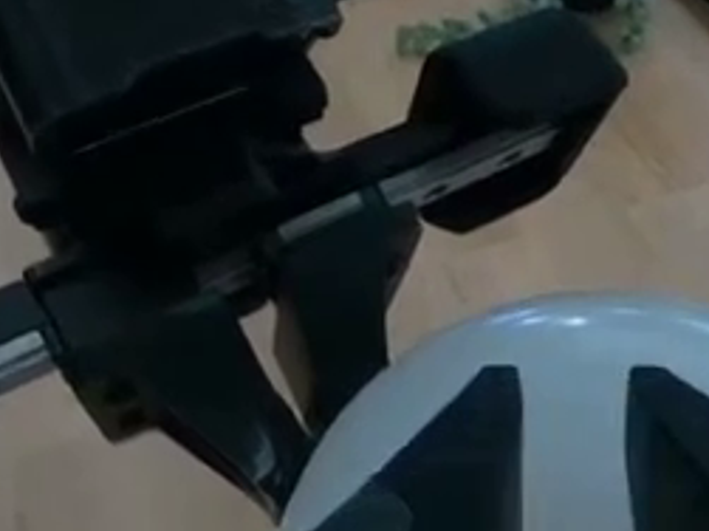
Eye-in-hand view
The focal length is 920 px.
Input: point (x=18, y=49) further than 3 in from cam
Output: Yep.
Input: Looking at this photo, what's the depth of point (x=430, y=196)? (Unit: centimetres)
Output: 21.2 cm.
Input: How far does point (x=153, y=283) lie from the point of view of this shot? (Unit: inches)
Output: 7.0 in.
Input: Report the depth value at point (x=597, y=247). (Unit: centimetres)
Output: 37.9 cm.
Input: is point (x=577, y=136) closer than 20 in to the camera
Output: Yep.
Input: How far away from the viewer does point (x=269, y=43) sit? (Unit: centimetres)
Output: 14.2 cm.
